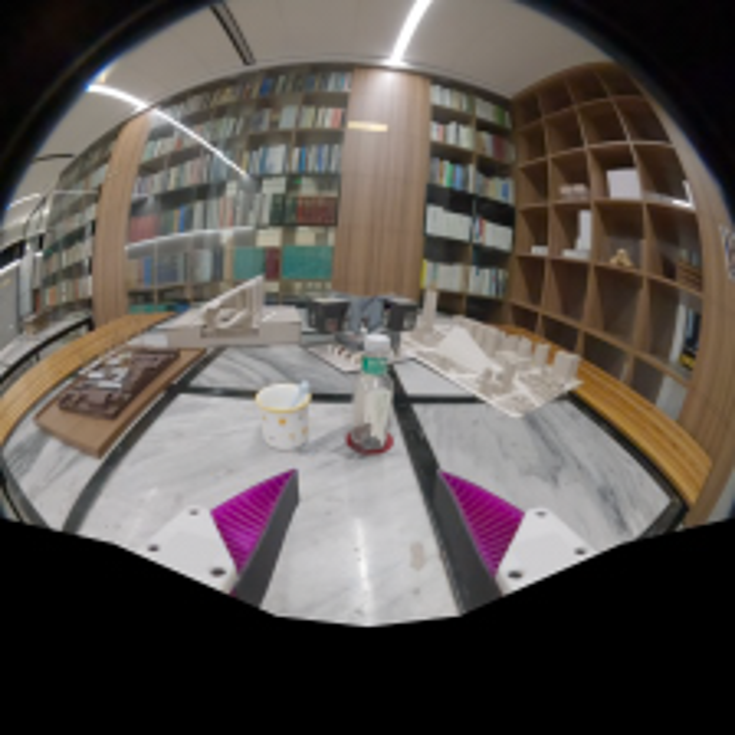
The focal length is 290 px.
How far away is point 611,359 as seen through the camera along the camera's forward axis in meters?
1.77

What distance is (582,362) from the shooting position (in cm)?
146.0

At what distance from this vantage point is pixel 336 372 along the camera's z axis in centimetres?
84.6

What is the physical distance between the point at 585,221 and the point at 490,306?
158.0 cm

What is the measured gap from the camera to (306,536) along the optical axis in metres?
0.32

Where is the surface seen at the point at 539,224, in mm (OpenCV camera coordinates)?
(1753, -1447, 2264)

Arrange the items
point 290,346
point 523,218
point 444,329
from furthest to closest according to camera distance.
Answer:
point 523,218 > point 444,329 > point 290,346

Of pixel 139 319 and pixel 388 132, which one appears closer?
pixel 139 319

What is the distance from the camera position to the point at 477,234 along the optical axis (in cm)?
236.5

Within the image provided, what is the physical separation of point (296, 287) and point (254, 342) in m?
1.50

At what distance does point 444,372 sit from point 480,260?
7.892 feet

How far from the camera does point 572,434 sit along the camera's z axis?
1.878 ft

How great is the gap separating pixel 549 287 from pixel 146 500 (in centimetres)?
270.6

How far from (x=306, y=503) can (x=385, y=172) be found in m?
2.53

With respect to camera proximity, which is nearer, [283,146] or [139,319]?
[139,319]

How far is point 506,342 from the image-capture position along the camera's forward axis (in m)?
1.12

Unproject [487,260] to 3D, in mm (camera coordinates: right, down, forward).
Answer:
(1291, -1145, 2771)

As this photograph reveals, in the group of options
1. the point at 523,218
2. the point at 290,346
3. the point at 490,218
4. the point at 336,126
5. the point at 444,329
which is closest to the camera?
the point at 290,346

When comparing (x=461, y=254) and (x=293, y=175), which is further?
(x=461, y=254)

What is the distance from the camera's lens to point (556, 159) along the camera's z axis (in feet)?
4.89

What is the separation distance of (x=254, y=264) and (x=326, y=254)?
64.1 centimetres

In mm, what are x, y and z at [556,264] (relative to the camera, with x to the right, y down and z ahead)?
(1614, -879, 1950)

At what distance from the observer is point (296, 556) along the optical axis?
0.29 metres
